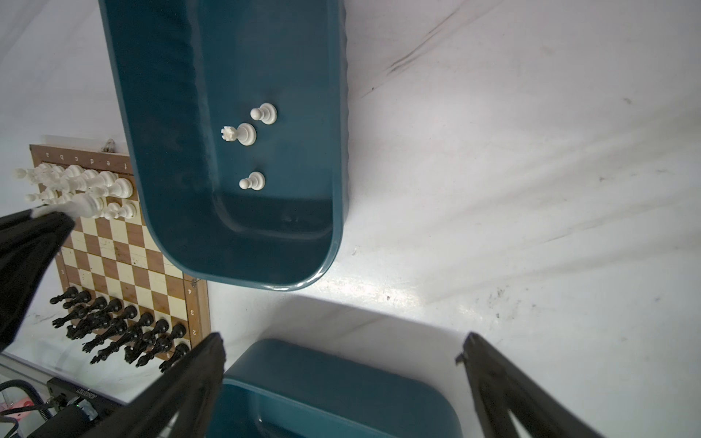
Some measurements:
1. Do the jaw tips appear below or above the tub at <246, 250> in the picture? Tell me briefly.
The jaw tips appear below the tub at <246, 250> in the picture.
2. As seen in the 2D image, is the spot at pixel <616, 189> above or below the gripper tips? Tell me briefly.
The spot at pixel <616, 189> appears above the gripper tips in the 2D image.
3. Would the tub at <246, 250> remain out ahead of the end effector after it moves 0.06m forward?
yes
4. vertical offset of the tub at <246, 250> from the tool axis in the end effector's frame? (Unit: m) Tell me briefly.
It's 0.044m down in the gripper's frame.
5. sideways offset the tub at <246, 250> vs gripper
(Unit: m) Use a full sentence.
Measured left/right from the fingertips, the tub at <246, 250> sits 0.083m left.
